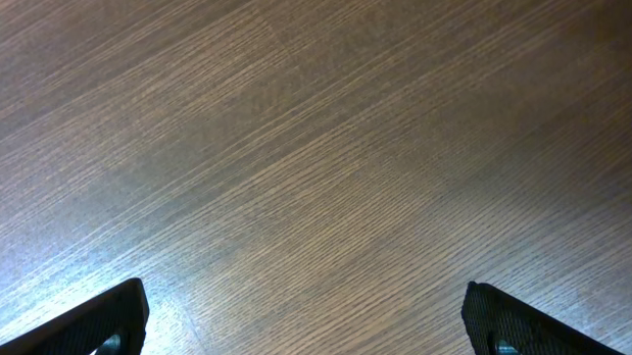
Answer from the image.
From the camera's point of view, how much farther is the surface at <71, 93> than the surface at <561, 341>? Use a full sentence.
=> Relative to the surface at <561, 341>, the surface at <71, 93> is further back by 7.6 in.
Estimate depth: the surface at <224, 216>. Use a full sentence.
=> The surface at <224, 216> sits 9.6 in from the camera.
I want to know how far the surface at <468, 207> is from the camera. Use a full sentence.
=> The surface at <468, 207> is at a depth of 9.4 in.
